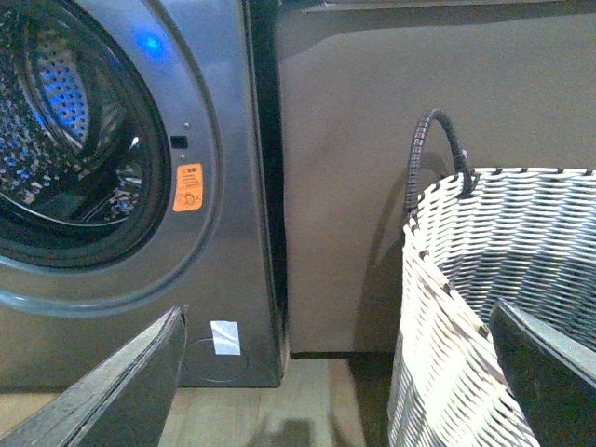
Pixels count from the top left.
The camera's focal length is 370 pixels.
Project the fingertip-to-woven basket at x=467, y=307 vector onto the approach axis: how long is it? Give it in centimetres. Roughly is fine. About 9 cm along the axis.
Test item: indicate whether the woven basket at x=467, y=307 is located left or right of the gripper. right
